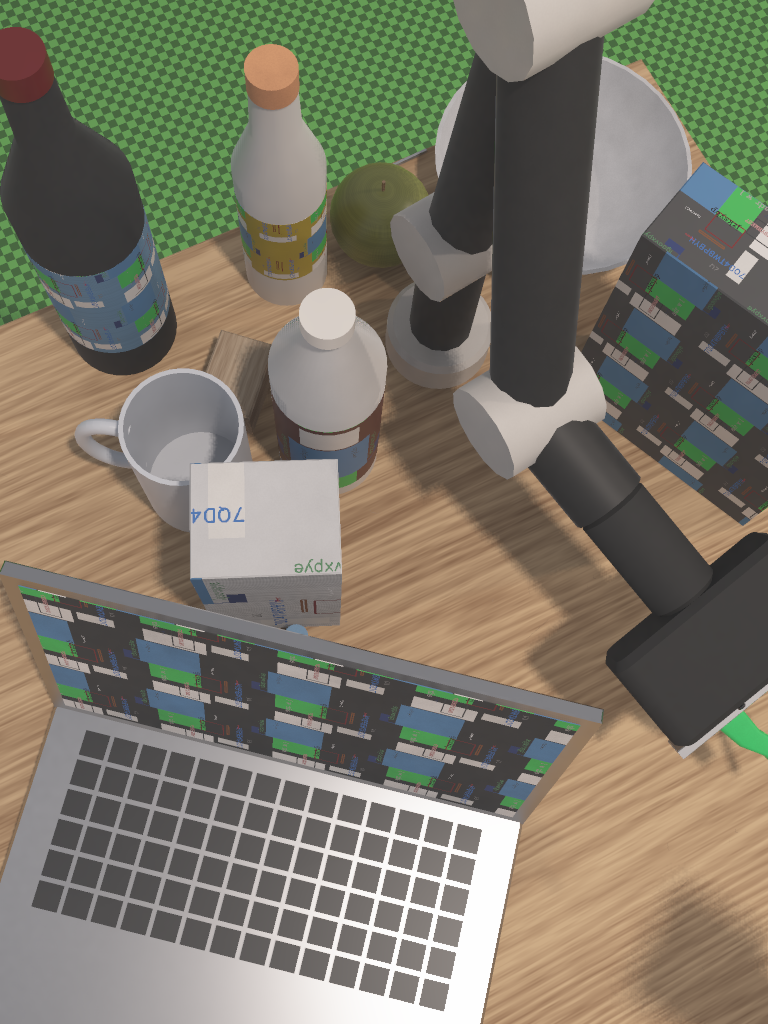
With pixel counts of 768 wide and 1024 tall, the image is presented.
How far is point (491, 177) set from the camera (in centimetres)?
57.3

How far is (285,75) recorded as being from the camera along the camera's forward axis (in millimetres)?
624

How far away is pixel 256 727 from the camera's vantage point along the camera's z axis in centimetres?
68.8

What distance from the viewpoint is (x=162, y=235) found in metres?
1.521

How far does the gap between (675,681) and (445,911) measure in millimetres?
221

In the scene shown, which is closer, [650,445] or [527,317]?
[527,317]

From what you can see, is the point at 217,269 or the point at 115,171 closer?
the point at 115,171

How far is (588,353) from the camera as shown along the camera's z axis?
760 millimetres

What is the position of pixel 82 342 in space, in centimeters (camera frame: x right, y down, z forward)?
(-20.5, -11.5, 77.5)

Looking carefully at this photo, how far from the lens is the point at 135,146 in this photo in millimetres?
1556

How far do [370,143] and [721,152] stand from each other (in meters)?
0.491

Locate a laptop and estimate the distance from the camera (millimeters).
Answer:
(260, 821), 726 millimeters

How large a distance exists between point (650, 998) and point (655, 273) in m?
0.448

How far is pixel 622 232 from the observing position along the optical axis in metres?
0.853

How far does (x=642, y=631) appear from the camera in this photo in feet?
2.098

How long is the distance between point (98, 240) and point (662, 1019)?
584mm

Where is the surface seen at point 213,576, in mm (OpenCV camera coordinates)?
(-93, 35, 619)

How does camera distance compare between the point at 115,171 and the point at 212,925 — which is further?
the point at 212,925

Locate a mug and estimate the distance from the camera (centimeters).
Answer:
(171, 436), 79.4 centimeters
